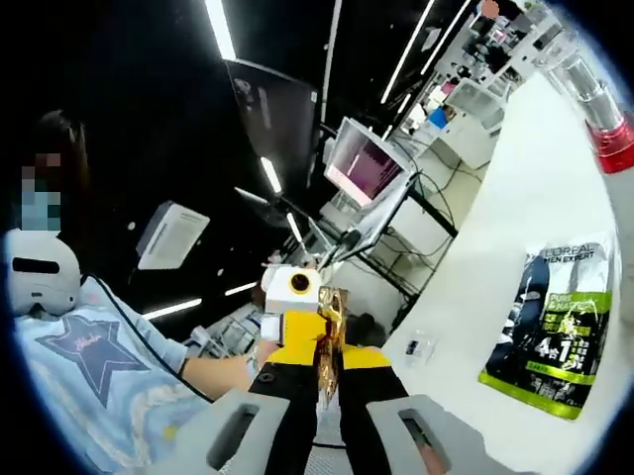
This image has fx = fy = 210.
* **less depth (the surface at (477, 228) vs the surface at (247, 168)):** surface at (477, 228)
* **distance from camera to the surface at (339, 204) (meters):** 5.45
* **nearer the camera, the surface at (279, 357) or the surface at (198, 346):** surface at (279, 357)
